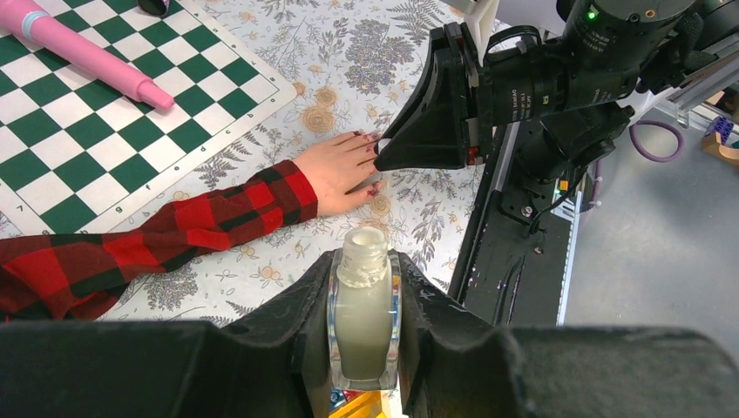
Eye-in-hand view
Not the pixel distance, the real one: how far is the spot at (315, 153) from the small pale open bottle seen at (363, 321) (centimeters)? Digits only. 35.1
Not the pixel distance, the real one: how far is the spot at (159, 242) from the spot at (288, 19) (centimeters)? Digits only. 38.9
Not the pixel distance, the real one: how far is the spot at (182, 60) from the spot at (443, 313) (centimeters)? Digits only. 52.7
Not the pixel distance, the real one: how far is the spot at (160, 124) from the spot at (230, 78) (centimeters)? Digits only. 10.9
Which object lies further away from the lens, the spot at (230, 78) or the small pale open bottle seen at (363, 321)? spot at (230, 78)
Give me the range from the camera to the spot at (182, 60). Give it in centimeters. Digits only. 48.6
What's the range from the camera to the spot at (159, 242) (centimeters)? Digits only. 34.7
